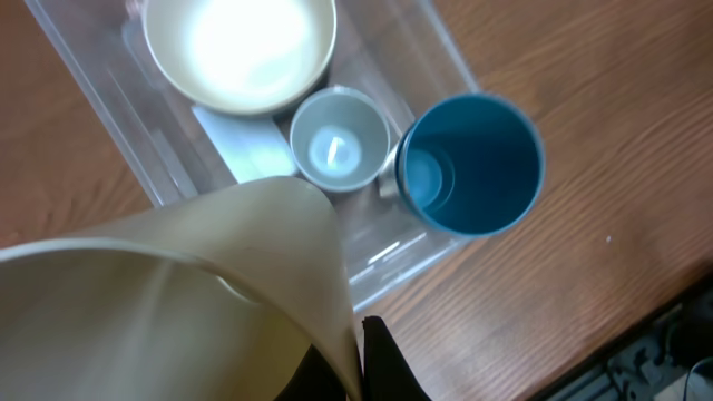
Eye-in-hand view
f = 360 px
I'd like the distance from the camera to point (302,49). 38.3 cm
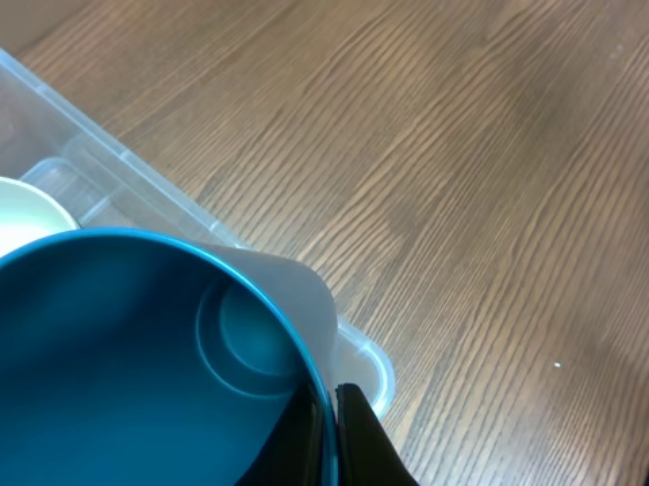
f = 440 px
I'd like the distance from the camera to point (559,185). 47.6 cm
